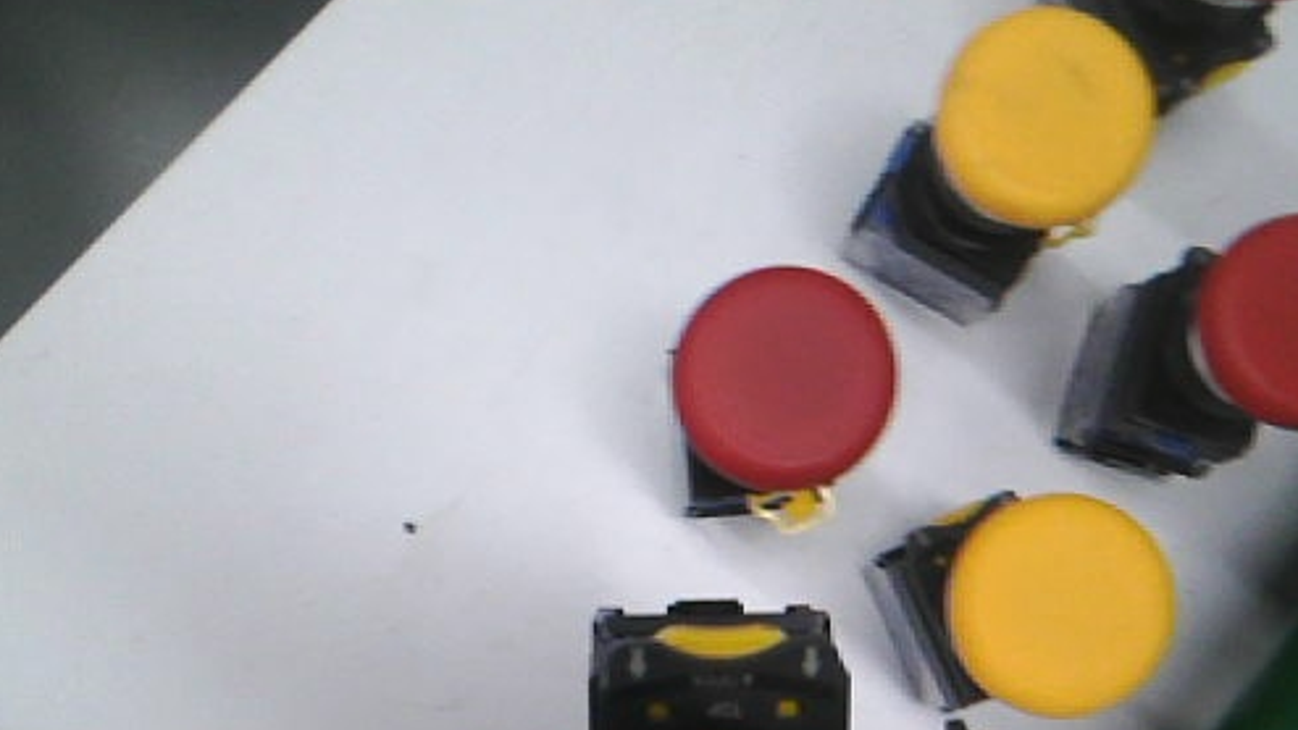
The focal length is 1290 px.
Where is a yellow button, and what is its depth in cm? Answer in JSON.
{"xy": [1062, 592], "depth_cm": 21.4}
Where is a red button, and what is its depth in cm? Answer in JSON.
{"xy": [781, 358], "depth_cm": 21.2}
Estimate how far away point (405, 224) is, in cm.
28.2
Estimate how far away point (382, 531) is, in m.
0.277
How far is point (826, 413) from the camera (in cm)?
21.2
